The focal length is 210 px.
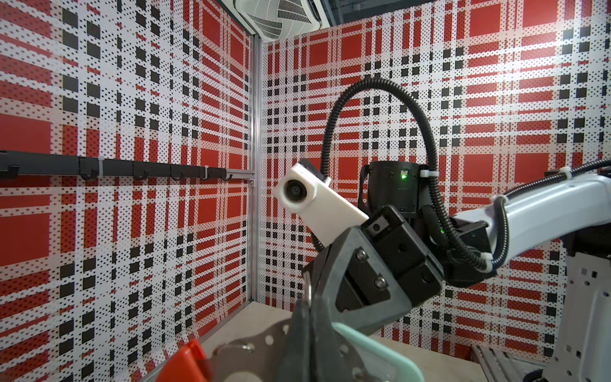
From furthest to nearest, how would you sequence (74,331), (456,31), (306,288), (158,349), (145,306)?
(456,31), (158,349), (145,306), (74,331), (306,288)

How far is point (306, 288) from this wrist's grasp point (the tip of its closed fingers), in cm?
2.5

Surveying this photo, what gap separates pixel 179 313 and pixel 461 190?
86.4 centimetres

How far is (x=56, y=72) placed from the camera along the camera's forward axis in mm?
353

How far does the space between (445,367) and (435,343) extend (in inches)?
4.65

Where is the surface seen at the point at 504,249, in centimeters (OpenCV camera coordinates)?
(21.0, 6.1, 23.3)

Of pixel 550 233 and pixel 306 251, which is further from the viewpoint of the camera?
pixel 306 251

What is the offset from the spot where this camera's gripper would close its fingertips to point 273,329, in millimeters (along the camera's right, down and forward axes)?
(-16, 9, 4)

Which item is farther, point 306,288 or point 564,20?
point 564,20

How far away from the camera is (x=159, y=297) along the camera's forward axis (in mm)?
554

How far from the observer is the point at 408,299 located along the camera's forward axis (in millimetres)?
151

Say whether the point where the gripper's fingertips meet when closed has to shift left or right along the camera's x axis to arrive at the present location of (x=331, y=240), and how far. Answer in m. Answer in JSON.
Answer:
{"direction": "right", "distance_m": 0.021}

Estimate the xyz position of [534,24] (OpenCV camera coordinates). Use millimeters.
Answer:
(568, -390, 544)

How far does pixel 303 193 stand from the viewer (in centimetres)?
19.3

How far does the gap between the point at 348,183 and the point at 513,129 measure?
45.4 cm

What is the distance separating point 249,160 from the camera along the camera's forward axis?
828mm

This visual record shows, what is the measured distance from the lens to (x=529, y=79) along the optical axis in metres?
0.550

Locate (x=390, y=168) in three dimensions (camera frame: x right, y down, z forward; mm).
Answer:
(89, -21, 237)

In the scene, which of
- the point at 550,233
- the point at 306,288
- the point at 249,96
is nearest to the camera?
the point at 306,288

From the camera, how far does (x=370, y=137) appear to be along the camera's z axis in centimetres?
69.4

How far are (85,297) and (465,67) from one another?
1.024 metres

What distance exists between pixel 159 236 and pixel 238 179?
0.309 m

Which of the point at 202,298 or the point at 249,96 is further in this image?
the point at 249,96

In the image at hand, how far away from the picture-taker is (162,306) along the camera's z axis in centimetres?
56.1

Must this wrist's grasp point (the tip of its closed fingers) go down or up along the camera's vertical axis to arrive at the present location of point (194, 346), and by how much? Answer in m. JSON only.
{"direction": "down", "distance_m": 0.018}

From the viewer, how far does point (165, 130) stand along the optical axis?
525 millimetres

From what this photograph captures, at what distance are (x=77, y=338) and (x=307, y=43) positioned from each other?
3.075ft
